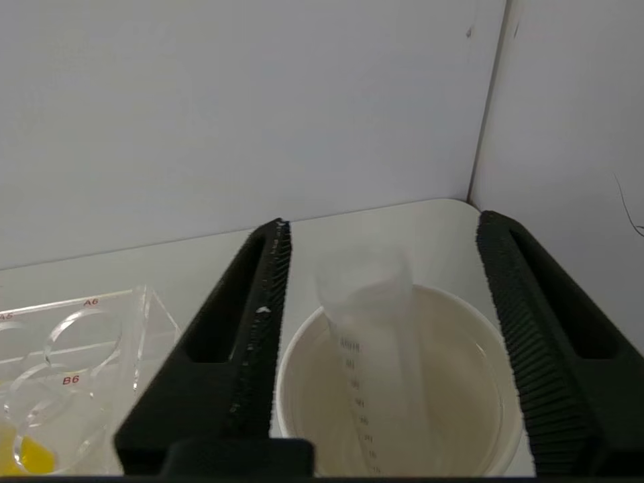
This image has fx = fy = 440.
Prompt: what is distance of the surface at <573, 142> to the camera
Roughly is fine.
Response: Approximately 0.19 m.

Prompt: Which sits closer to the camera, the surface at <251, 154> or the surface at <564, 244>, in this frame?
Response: Going with the surface at <564, 244>.

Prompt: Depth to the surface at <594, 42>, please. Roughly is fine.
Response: It's roughly 0.17 m from the lens.

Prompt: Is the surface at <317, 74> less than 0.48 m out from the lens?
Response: Yes.

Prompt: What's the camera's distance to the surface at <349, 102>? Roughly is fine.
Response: Its depth is about 0.26 m.

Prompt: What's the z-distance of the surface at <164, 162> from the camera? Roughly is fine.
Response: Around 0.27 m.

